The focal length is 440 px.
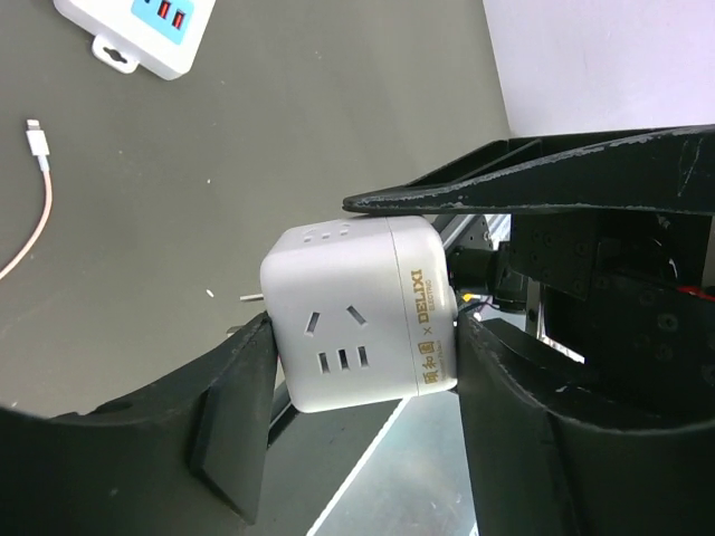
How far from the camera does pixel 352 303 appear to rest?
133 millimetres

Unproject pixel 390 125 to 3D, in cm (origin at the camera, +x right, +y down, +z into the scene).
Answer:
(3.1, -16.3, 49.6)

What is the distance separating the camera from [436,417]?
0.620 m

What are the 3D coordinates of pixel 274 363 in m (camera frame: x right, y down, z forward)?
(-0.028, 0.030, 0.138)

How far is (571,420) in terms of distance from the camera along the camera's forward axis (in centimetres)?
6.1

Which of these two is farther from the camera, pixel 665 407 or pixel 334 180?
pixel 334 180

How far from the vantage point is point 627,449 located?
0.047m

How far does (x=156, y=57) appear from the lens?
28.3cm

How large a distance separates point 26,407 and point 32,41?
0.223m

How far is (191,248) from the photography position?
1.116ft

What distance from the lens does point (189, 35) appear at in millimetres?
295

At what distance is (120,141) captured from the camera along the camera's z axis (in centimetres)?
29.6

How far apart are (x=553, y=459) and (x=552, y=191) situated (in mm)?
88

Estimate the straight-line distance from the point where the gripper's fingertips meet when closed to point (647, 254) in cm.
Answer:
10.0

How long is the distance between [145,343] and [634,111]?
0.693 meters

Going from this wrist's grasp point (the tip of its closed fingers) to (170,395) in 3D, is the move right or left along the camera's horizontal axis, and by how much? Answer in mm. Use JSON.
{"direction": "left", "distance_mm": 37}

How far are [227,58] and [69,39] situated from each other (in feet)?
0.361

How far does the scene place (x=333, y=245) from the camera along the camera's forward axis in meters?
0.136

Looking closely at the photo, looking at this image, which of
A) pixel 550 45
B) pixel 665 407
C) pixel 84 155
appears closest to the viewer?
pixel 665 407

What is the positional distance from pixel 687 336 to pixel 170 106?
335mm

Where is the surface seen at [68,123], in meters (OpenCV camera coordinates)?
(-0.187, -0.092, 0.273)

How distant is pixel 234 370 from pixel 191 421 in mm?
23

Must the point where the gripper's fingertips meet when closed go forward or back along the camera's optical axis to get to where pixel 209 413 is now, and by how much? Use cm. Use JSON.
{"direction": "back", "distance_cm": 6.5}

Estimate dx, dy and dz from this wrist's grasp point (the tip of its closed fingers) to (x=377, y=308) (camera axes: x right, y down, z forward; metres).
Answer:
(0.003, -0.007, -0.016)

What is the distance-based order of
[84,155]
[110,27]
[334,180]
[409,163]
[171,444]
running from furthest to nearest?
[409,163], [334,180], [84,155], [110,27], [171,444]

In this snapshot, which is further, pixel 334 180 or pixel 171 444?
pixel 334 180
